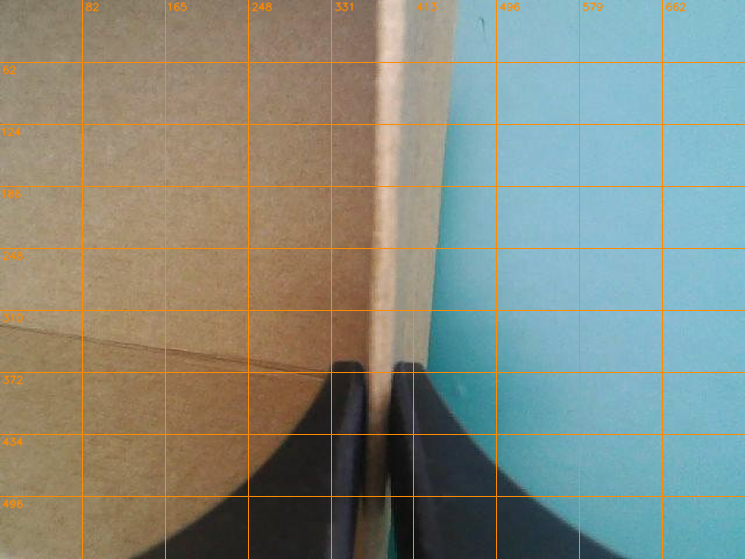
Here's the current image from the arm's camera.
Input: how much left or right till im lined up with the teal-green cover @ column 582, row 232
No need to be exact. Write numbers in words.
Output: right: nine centimetres
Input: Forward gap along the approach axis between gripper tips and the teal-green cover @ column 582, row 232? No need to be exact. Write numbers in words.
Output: thirteen centimetres
